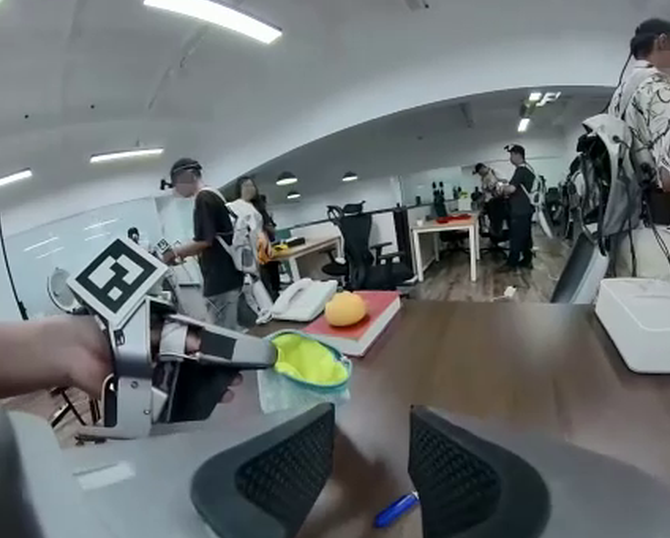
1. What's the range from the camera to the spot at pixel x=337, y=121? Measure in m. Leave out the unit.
2.92
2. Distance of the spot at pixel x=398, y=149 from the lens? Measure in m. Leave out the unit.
5.02
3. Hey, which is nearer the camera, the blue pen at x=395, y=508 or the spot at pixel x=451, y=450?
spot at pixel x=451, y=450
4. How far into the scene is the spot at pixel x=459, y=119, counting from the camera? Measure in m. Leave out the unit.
4.35
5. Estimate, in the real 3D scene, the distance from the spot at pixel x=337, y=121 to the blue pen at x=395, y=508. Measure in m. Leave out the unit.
3.51
